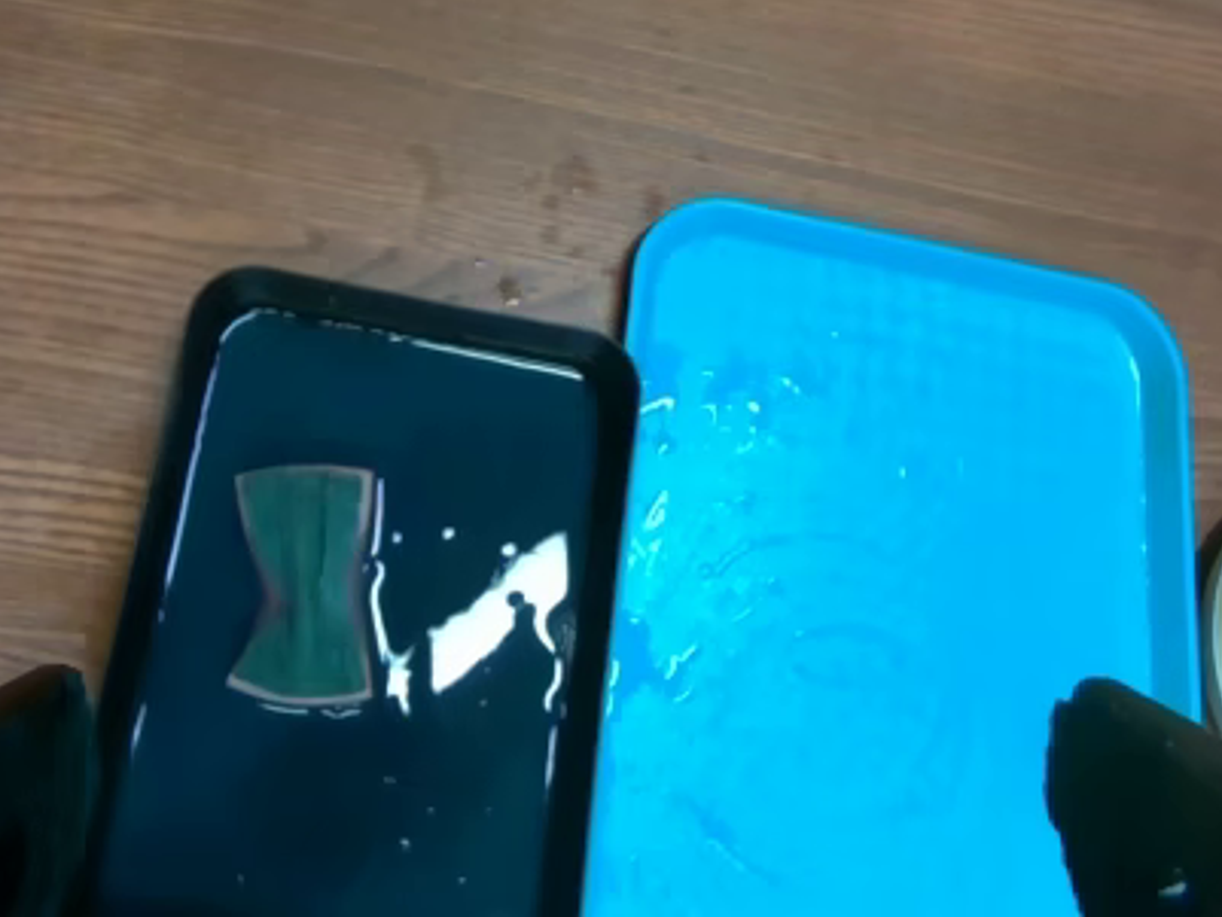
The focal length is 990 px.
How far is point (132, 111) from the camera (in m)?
0.45
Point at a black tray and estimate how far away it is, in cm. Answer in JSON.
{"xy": [574, 827], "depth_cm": 39.7}
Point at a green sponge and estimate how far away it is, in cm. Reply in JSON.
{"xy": [306, 580], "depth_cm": 38.6}
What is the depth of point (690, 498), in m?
0.46
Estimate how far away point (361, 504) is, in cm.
39.8
